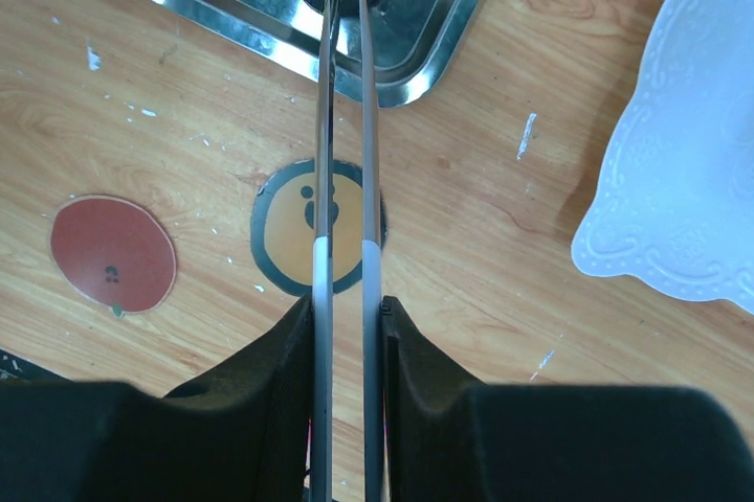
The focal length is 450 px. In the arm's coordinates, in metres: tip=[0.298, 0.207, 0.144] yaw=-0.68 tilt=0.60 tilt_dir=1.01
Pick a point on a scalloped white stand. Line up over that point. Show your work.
Scalloped white stand: pixel (726, 157)
Going straight down, the gripper lands at: (379, 223)
Error right in the image ≈ 0.188 m
Error up in the image ≈ 0.041 m
Image right, in the arm's axes = (cos(yaw), sin(yaw)) = (cos(-0.68), sin(-0.68)) = (0.778, -0.629)
Image up, in the arm's axes = (-sin(yaw), cos(yaw)) = (0.629, 0.778)
Move = error right × image right + error up × image up = 0.188 × (0.778, -0.629) + 0.041 × (0.629, 0.778) = (0.172, -0.086) m
Target = tip + move = (0.298, 0.207) + (0.172, -0.086) = (0.470, 0.121) m
Length of the move = √(0.172² + (-0.086)²) = 0.192 m
Already lined up (within 0.02 m)? 0.192 ≥ 0.02, so no
